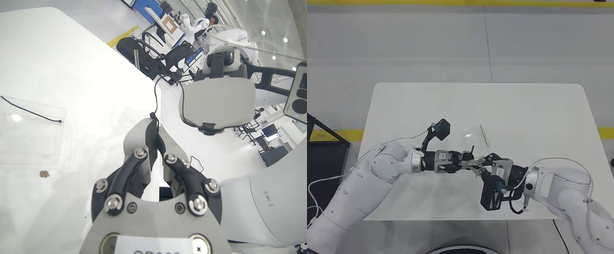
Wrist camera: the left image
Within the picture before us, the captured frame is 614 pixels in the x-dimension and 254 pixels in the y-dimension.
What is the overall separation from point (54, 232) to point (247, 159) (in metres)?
4.79

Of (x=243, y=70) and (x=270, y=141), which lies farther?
(x=270, y=141)

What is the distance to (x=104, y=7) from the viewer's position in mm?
2714

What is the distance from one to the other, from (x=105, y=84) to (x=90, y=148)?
0.24 meters

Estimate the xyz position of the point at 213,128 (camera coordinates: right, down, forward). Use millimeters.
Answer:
(42, 1, 83)

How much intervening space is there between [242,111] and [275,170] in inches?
15.37

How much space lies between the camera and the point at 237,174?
2.65 metres

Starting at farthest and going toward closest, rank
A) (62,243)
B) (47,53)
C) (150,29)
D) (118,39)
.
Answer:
(118,39) → (150,29) → (47,53) → (62,243)

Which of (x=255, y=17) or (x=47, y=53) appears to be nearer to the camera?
(x=47, y=53)

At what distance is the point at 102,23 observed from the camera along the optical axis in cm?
221.9

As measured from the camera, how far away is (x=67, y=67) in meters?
0.31

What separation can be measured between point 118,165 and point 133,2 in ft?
18.94

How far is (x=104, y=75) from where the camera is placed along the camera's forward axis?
1.307ft

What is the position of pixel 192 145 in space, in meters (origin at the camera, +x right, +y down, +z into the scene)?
(0.680, 0.347, 2.130)

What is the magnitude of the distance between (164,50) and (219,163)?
2.38 metres

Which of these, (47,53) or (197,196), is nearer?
(197,196)

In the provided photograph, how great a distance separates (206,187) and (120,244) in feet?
0.18

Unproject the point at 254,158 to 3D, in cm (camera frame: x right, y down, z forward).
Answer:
(365.9, 117.8, 411.7)

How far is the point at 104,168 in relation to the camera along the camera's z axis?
0.24 meters

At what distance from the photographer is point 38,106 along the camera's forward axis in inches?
8.59

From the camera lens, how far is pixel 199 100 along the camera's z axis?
0.312 feet

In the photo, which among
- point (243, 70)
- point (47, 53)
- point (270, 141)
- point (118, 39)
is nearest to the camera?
point (243, 70)

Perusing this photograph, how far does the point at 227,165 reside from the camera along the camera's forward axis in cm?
256.8
